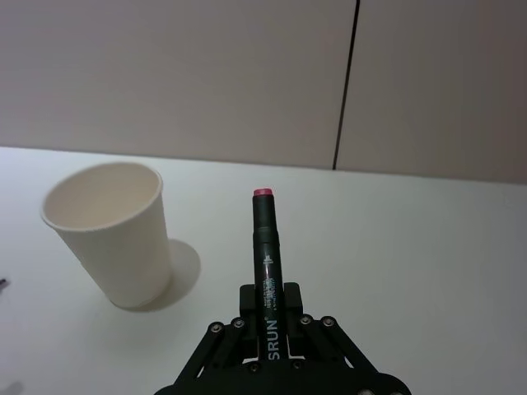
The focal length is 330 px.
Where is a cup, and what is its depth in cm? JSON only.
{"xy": [112, 236], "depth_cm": 25.1}
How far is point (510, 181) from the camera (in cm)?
51.8
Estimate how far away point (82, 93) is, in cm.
47.9
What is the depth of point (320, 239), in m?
0.35
